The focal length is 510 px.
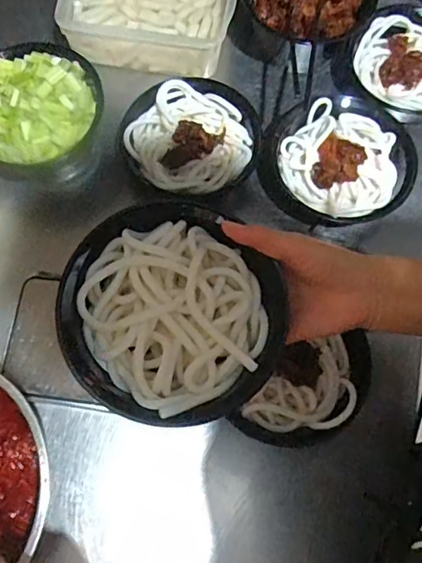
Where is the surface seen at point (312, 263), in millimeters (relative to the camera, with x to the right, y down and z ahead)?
(78, -14, 398)

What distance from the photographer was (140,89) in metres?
0.783

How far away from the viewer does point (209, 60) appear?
65.5cm

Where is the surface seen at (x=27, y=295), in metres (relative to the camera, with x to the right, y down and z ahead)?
(-0.208, 0.015, 0.566)

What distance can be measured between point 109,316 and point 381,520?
0.368 meters

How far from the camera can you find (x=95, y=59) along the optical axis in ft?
2.266

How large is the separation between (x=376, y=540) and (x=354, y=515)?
29 millimetres

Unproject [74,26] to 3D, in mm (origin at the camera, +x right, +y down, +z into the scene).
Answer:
(-176, -328, 626)

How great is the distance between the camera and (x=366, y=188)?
624 millimetres

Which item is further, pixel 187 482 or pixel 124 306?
pixel 187 482

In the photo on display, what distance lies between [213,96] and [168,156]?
99 millimetres

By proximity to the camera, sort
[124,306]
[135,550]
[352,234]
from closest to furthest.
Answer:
[124,306] → [135,550] → [352,234]

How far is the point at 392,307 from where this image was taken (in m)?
0.406

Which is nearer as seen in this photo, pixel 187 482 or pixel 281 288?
pixel 281 288

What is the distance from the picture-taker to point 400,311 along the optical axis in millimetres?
406

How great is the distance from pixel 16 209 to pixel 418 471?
1.813 ft

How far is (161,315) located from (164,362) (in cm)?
3.5

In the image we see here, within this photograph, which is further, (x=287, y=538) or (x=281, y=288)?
(x=287, y=538)

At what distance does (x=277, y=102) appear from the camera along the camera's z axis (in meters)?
0.694

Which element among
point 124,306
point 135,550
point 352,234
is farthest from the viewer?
point 352,234

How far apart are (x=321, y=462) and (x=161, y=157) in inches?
15.49

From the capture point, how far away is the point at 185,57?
654 mm

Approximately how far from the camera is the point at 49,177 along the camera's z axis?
646mm
